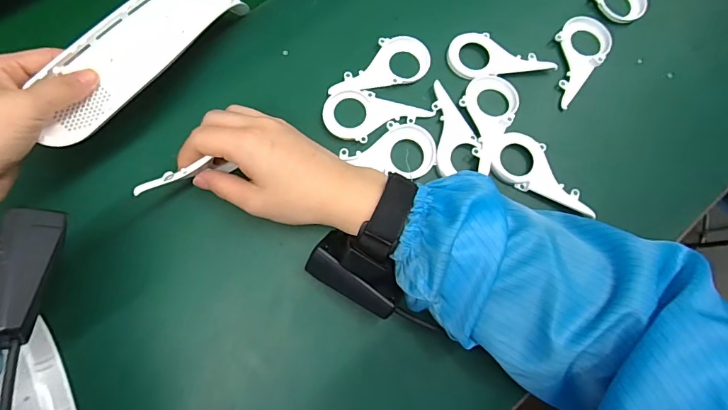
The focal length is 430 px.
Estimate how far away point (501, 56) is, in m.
0.39
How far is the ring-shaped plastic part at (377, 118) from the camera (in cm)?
36.9
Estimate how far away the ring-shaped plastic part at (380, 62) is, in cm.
38.3
